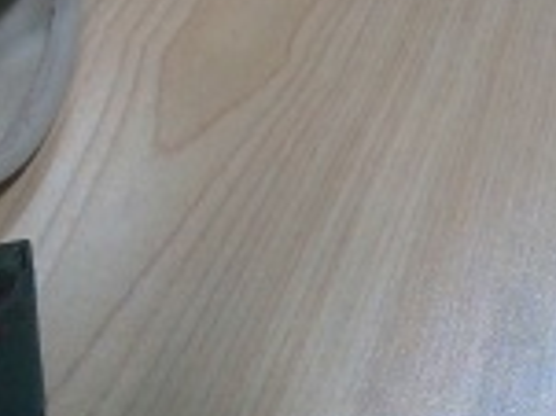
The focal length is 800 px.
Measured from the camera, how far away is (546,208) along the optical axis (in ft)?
0.483

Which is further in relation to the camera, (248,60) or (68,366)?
(248,60)

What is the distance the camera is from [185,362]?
122 mm

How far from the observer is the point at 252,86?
158 mm

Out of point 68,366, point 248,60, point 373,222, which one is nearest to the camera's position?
point 68,366

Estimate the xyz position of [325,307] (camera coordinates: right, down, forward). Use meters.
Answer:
(0.008, 0.016, 0.131)

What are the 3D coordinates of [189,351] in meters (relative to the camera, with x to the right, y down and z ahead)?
(-0.014, 0.022, 0.123)

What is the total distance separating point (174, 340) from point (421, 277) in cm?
4.3

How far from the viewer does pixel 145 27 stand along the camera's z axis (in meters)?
0.164

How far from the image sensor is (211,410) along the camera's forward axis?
0.388ft

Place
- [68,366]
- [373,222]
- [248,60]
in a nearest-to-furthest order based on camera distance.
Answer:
[68,366], [373,222], [248,60]

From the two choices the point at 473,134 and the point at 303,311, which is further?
the point at 473,134

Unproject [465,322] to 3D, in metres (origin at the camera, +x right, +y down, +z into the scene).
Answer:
(0.031, 0.019, 0.131)

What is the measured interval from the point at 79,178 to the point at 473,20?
9.1cm

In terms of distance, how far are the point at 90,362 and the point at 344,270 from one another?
4.4cm

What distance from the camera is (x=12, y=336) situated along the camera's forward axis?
8.5cm

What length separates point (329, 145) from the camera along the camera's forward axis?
151 mm

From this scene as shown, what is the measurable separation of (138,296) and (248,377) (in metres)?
0.022

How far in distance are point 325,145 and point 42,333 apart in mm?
61

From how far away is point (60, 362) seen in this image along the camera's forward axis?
12.0 centimetres

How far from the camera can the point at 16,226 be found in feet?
0.439

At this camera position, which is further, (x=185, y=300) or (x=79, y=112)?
(x=79, y=112)
